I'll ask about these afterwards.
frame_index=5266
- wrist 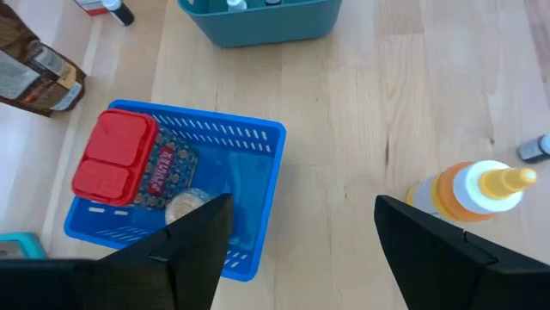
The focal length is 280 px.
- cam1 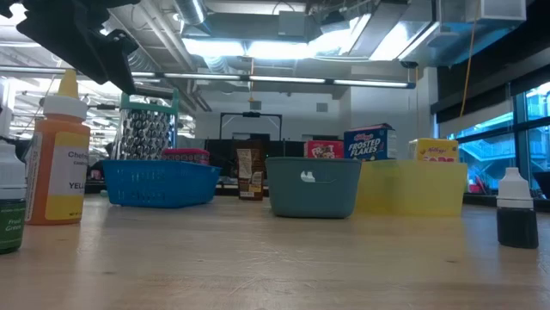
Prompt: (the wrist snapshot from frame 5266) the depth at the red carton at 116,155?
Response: 188 mm

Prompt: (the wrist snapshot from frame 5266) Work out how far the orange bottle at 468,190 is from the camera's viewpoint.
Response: 144 mm

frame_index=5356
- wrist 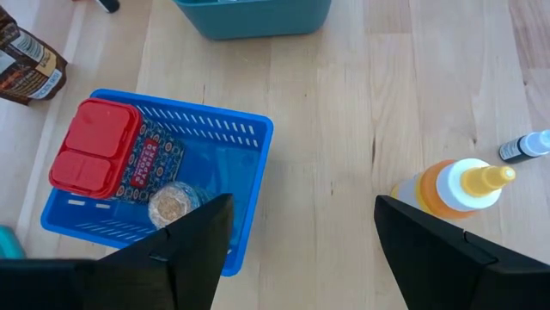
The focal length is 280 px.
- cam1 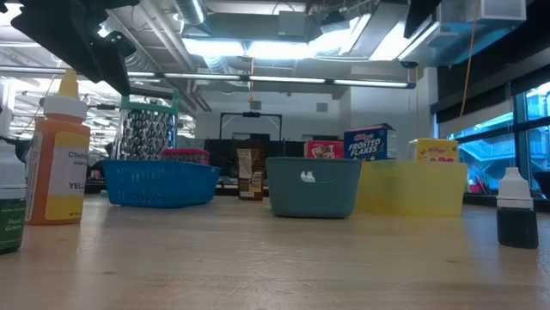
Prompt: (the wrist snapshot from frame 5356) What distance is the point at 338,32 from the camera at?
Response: 283 mm

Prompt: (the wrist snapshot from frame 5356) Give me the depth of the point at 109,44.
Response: 305 mm

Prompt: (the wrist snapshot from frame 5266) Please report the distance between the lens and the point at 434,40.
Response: 270 mm

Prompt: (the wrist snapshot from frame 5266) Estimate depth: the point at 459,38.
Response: 267 mm

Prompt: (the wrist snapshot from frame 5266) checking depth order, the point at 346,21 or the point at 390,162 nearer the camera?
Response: the point at 390,162

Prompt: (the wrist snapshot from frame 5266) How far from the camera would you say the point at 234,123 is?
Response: 215 mm

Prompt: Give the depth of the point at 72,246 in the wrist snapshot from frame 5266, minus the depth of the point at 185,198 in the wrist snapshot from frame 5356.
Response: 72 mm

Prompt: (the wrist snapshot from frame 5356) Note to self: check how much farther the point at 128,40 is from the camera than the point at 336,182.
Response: 58 mm

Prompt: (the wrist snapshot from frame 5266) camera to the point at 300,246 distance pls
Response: 237 mm

